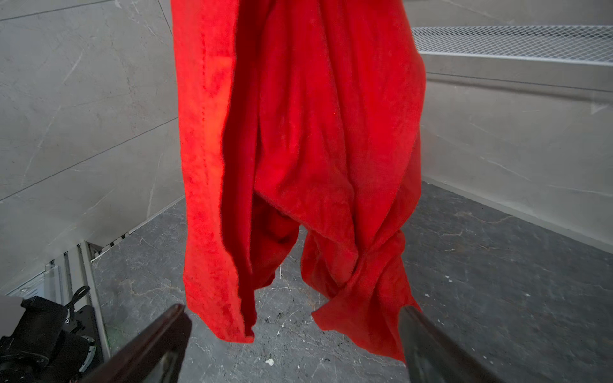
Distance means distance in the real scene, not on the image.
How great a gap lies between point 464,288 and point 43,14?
2.979 feet

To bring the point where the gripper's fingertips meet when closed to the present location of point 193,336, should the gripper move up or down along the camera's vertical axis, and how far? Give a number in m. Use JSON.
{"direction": "down", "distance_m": 0.192}

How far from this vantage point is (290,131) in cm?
11.0

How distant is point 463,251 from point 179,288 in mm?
569

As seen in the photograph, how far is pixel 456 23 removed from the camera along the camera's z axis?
14.85 inches

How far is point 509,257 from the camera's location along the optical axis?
1.282 ft

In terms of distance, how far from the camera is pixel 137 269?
50.0cm

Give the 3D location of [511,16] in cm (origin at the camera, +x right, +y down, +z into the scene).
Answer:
(33.7, -25.1, 33.2)

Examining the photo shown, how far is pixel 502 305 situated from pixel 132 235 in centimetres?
80.9

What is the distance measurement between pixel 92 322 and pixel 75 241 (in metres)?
0.279

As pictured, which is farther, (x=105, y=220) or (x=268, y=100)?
(x=105, y=220)

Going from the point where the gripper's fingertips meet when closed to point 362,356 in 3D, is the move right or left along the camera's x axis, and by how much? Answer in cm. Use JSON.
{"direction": "right", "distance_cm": 10.5}

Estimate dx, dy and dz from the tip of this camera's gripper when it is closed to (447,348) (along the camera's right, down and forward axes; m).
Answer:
(0.050, -0.003, -0.026)

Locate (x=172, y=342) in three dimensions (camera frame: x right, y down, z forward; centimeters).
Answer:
(-4.5, 5.3, 8.0)

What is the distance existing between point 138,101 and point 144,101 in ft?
0.042

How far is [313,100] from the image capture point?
114mm

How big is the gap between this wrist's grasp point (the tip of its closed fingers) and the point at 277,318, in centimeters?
33.0

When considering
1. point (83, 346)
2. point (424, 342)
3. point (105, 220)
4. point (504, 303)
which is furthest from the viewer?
point (105, 220)

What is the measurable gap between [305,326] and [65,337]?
40.1cm

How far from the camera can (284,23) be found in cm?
9.8

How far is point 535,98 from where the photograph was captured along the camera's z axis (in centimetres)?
36.6

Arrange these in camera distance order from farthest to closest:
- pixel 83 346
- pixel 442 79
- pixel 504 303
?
pixel 442 79 > pixel 83 346 > pixel 504 303

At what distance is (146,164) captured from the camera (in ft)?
2.065

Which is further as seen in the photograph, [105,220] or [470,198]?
[105,220]

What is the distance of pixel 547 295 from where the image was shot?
343 millimetres

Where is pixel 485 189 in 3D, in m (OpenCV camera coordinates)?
(0.441, -0.003, 0.494)

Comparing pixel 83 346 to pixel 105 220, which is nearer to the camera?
pixel 83 346
